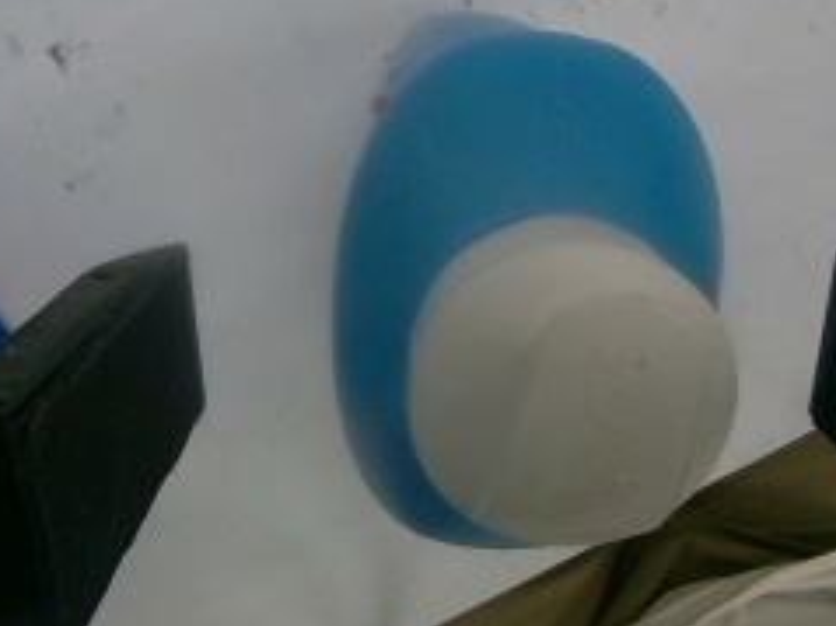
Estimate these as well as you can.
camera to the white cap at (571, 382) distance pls 7 cm
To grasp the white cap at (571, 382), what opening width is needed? 3 cm
